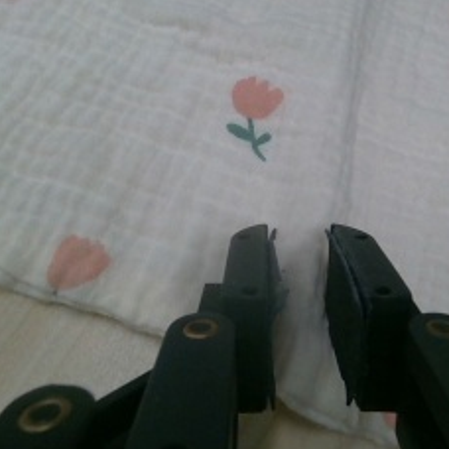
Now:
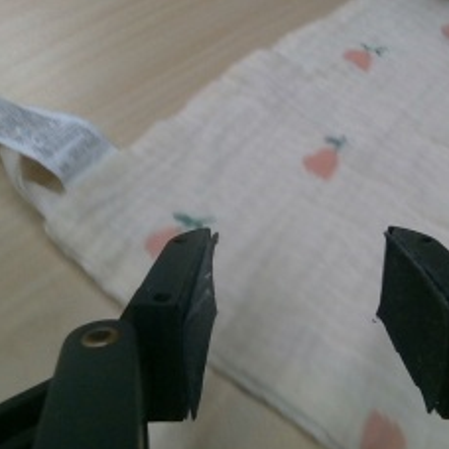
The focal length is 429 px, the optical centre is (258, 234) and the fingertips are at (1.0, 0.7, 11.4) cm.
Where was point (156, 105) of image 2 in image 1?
out of view
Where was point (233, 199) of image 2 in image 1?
out of view
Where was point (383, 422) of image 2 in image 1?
[80, 243]
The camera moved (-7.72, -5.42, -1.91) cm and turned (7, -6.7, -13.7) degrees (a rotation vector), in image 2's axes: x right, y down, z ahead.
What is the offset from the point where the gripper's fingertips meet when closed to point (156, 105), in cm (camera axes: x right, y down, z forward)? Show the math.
Same point in image 1: out of view, so can't triangulate
Depth by eye ≈ 19.9 cm
Right of the camera = (x - centre x) * depth / focal length = (156 - 258) * 19.9 / 429 = -4.7 cm
Down from the camera = (y - centre y) * depth / focal length = (105 - 234) * 19.9 / 429 = -6.0 cm
Offset = (right, down, depth) - fingertips = (-4.7, -6.0, 19.9) - (1.0, 0.7, 11.4) = (-5.7, -6.7, 8.5) cm
Between the fingers? no
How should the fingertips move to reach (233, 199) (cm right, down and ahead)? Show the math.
Same point in image 1: out of view, so can't triangulate
Depth by eye ≈ 17.7 cm
Right of the camera = (x - centre x) * depth / focal length = (233 - 258) * 17.7 / 429 = -1.0 cm
Down from the camera = (y - centre y) * depth / focal length = (199 - 234) * 17.7 / 429 = -1.4 cm
Offset = (right, down, depth) - fingertips = (-1.0, -1.4, 17.7) - (1.0, 0.7, 11.4) = (-2.0, -2.1, 6.3) cm
Between the fingers? no
